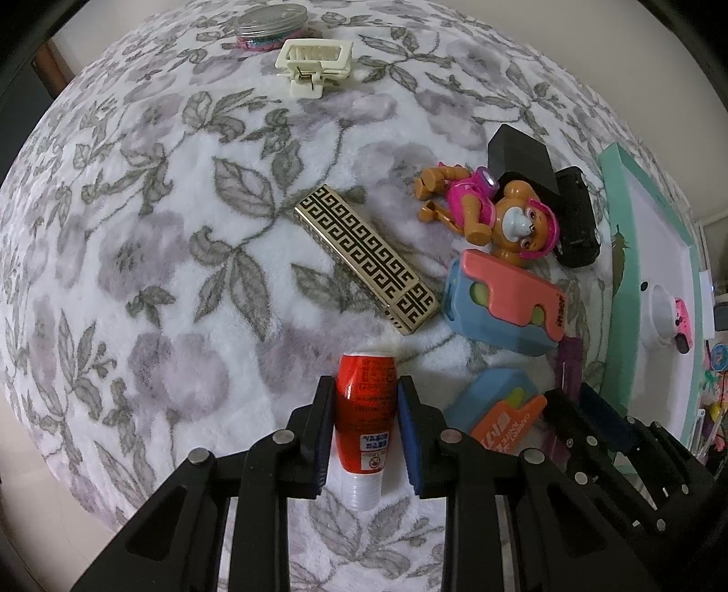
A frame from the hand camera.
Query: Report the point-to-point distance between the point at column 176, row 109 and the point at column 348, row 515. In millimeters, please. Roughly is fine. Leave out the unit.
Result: 296
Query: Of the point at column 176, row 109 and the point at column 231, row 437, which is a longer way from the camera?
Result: point at column 176, row 109
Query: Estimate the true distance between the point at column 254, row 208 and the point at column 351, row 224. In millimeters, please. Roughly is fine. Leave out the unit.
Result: 55
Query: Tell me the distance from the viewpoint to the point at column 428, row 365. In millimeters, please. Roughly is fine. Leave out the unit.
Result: 131
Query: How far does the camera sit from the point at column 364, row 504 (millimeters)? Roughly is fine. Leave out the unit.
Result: 110
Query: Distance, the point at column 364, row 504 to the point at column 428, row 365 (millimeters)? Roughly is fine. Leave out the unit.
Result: 75
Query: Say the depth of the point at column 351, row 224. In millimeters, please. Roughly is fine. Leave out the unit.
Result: 121
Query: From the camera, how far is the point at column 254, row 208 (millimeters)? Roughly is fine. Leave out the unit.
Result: 132
